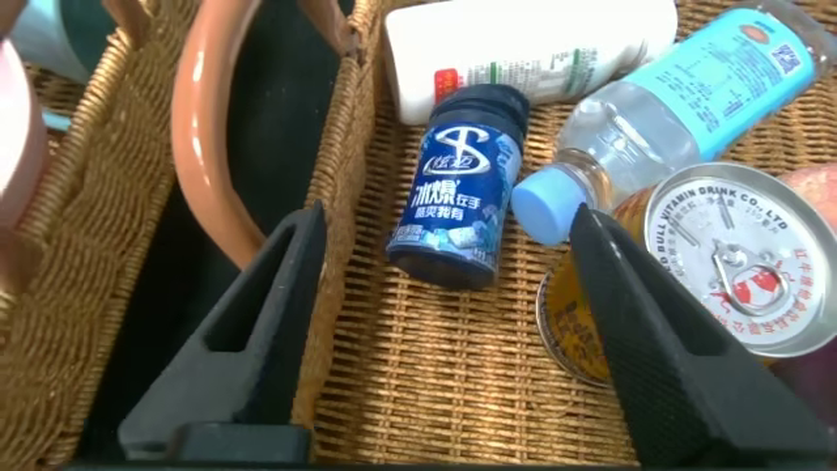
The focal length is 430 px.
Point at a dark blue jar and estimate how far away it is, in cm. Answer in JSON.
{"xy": [442, 247], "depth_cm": 16.9}
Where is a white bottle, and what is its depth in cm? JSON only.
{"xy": [544, 46], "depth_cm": 20.5}
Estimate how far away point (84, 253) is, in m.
0.171
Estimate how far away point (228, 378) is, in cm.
8.0
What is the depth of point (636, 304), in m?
0.089
